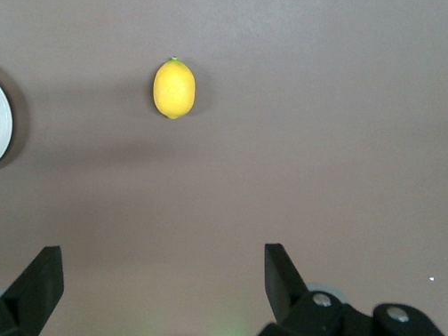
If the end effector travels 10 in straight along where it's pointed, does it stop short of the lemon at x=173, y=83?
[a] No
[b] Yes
b
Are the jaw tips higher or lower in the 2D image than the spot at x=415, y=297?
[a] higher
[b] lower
a
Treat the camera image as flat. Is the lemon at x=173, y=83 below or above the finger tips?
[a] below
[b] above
b
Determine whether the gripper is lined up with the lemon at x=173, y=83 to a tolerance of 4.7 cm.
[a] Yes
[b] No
b
